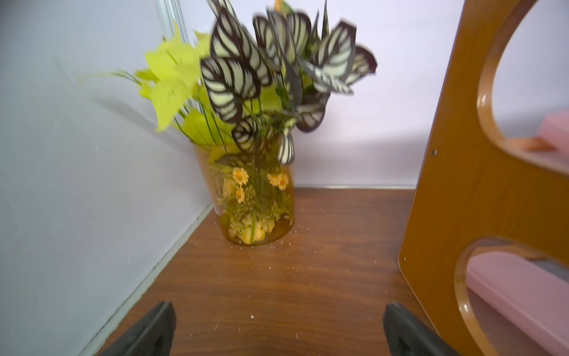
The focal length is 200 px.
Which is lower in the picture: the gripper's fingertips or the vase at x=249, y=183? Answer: the gripper's fingertips
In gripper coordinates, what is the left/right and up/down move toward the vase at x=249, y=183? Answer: 5.3 centimetres left / 3.8 centimetres down
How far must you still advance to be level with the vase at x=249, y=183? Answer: 21.7 centimetres
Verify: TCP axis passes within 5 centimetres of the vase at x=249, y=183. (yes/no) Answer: no
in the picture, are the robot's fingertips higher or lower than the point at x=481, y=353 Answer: higher
